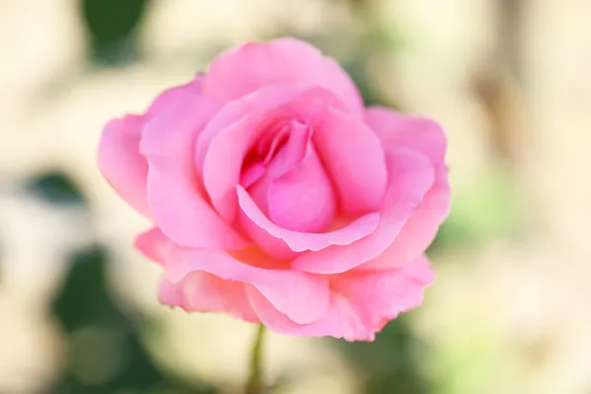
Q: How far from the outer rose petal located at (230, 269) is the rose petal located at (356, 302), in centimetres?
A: 3.6 centimetres
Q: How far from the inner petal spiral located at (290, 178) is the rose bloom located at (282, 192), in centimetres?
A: 0.5 centimetres
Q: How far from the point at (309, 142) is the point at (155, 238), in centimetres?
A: 4.8 centimetres
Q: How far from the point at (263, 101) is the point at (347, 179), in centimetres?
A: 3.2 centimetres
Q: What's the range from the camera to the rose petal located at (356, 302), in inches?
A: 9.5 inches
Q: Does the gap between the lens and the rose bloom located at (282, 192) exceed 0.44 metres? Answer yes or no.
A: No
